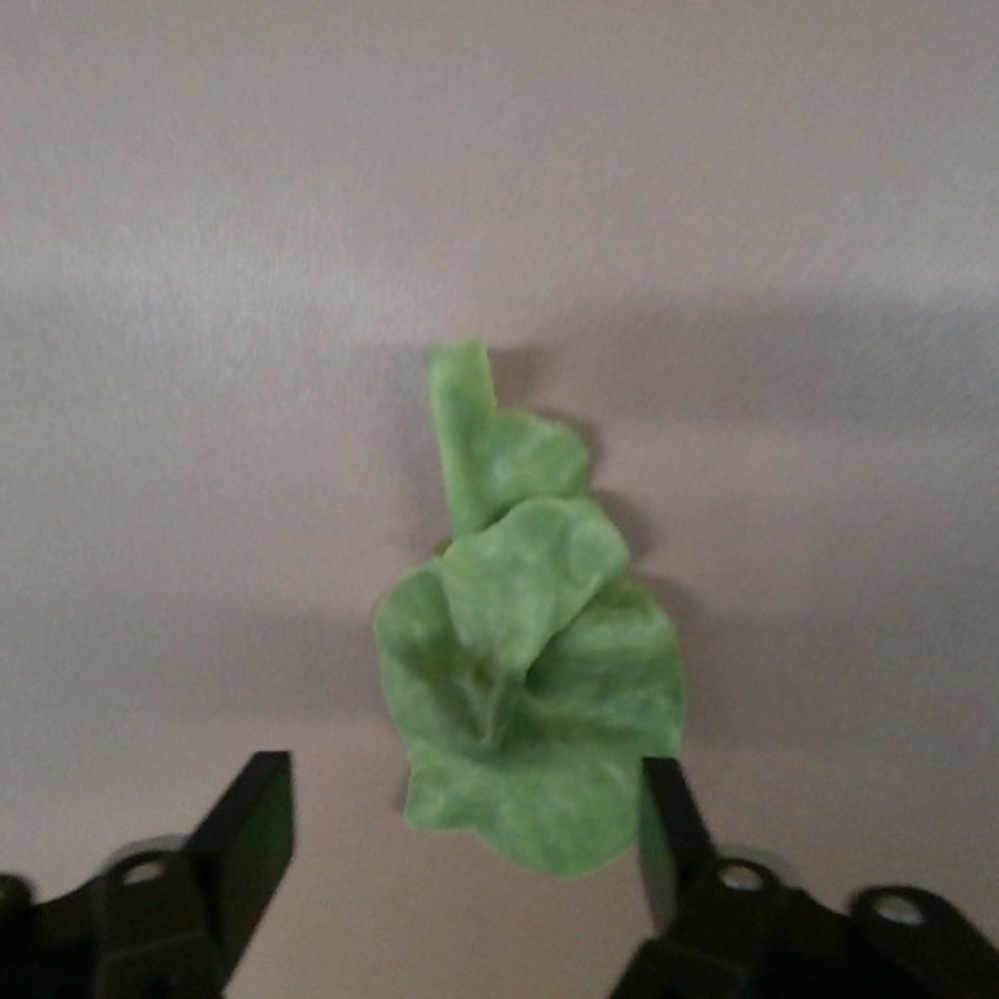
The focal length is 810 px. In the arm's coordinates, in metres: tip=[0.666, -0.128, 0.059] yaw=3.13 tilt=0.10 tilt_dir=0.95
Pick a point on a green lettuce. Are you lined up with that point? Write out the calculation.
Green lettuce: pixel (531, 664)
Going straight down, the gripper lands at: (488, 711)
Error right in the image ~ 0.011 m
Error up in the image ~ 0.013 m
Image right, in the arm's axes = (cos(yaw), sin(yaw)) = (cos(3.13), sin(3.13)) = (-1.000, 0.012)
Image up, in the arm's axes = (-sin(yaw), cos(yaw)) = (-0.012, -1.000)
Move = error right * image right + error up * image up = 0.011 * (-1.000, 0.012) + 0.013 * (-0.012, -1.000) = (-0.011, -0.013) m
New position = tip + move = (0.666, -0.128) + (-0.011, -0.013) = (0.655, -0.141) m
Length of the move = sqrt((-0.011)**2 + (-0.013)**2) = 0.017 m
Lined up (within 0.02 m)? 0.017 < 0.02, so yes
